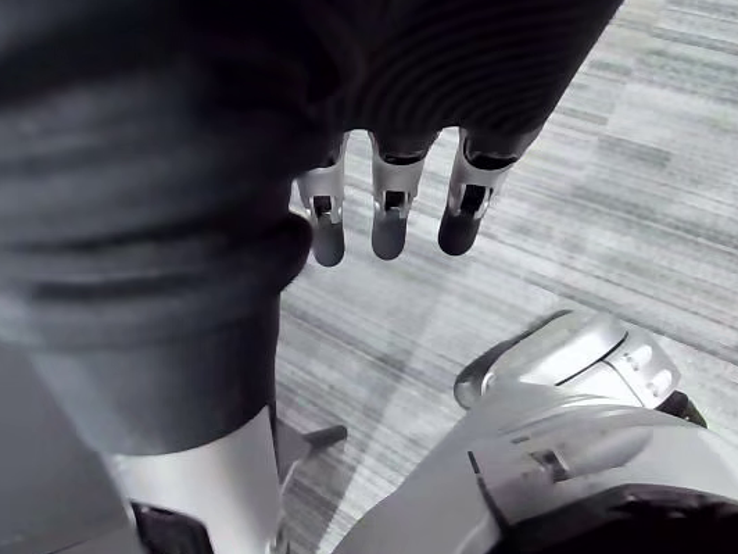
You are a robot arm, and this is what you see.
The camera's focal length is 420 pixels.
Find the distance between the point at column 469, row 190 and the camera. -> 152mm
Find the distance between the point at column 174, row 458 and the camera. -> 66mm
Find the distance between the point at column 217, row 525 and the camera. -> 74mm
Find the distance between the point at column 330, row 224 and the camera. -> 165mm
